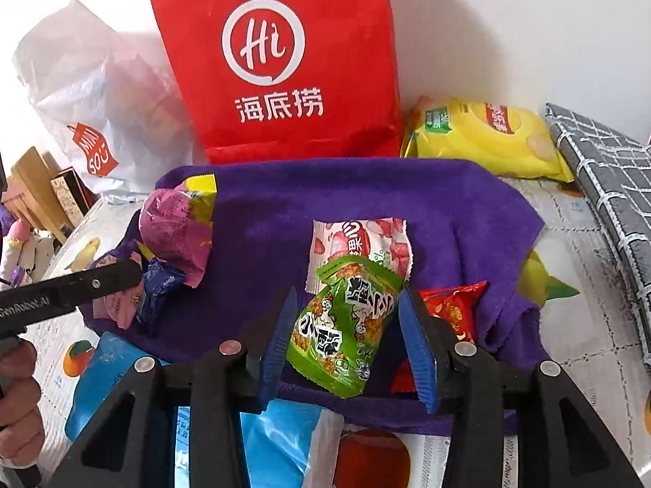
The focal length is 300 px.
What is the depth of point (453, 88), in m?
0.326
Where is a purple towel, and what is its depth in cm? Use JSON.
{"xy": [473, 230], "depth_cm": 20.0}
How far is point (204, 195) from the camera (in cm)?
22.0
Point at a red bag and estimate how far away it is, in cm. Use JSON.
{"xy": [274, 19], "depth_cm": 20.1}
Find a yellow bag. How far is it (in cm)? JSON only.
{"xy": [510, 141], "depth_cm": 26.0}
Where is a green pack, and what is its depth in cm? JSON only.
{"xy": [337, 333], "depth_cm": 13.7}
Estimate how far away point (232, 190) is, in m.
0.300
